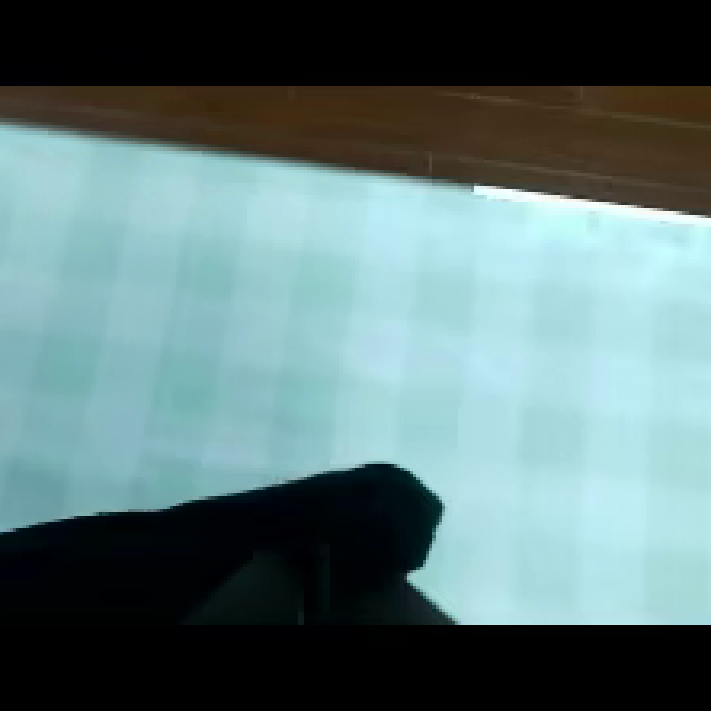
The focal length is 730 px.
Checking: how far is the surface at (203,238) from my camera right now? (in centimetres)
51.9 centimetres

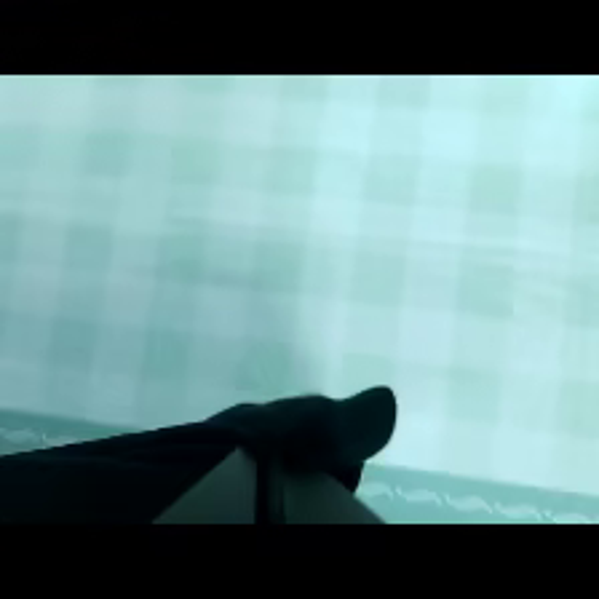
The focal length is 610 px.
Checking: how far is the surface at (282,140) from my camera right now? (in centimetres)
52.4 centimetres

